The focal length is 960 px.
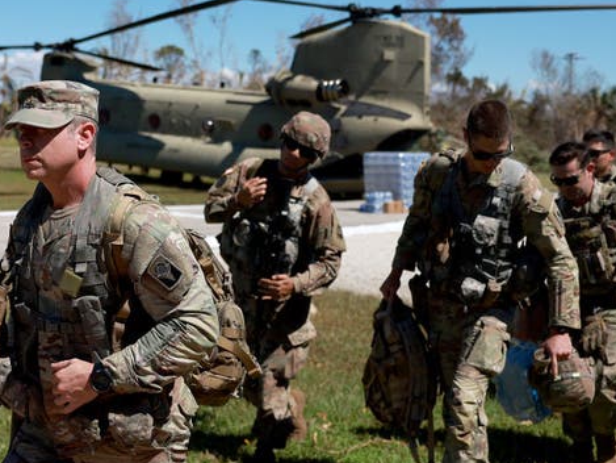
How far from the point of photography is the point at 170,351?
2.81 metres

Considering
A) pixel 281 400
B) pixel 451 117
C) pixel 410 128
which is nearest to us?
pixel 281 400

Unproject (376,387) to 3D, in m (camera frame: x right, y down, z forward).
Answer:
(0.37, 0.85, 5.21)

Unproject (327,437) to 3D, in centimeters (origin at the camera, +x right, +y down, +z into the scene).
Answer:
(13, 136, 633)

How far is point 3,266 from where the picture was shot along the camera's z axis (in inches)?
125

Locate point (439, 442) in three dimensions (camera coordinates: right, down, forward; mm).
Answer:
(862, 1384, 6301)

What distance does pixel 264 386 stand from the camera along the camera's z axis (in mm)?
5719

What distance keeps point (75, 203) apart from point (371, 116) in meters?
18.7

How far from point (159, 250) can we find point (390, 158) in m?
18.5

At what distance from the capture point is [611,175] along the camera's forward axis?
617cm

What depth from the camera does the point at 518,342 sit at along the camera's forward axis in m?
6.67

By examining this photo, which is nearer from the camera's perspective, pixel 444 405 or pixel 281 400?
pixel 444 405

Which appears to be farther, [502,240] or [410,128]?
[410,128]

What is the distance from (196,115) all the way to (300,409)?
1835 centimetres

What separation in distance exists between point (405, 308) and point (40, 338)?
2585mm

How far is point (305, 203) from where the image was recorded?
5.63 m

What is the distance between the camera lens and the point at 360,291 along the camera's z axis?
464 inches

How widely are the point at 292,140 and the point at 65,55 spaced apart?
67.5ft

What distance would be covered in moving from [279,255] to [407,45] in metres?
16.1

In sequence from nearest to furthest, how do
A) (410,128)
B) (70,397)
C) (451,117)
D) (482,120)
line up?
(70,397), (482,120), (410,128), (451,117)

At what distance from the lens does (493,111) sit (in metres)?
4.54

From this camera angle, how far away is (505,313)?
15.9ft

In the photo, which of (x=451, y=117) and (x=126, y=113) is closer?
(x=126, y=113)
